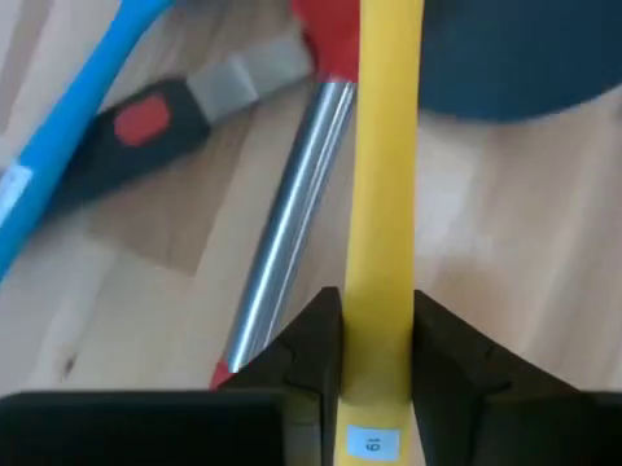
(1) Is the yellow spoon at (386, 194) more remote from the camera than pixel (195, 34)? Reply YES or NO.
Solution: NO.
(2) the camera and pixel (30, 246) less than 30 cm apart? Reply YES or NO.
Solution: YES.
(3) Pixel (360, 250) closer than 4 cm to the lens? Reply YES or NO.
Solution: NO.
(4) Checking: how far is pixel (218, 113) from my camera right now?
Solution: 15.3 cm.
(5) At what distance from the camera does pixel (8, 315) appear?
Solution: 17.1 cm.
